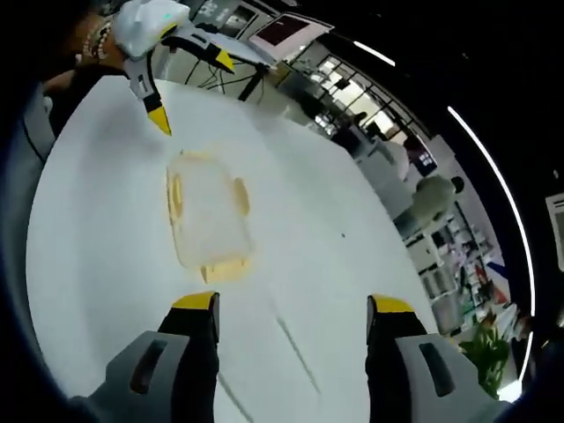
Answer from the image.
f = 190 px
Taking depth into account, what's the distance between the point at (x=248, y=263) and the point at (x=444, y=164)? A rough figure will do. 6106 mm
Depth comparison between the point at (x=203, y=244) and the point at (x=213, y=168): which is farther? The point at (x=213, y=168)
How far is the point at (x=203, y=244) to the point at (x=361, y=215)? A rough figure will do. 525 mm
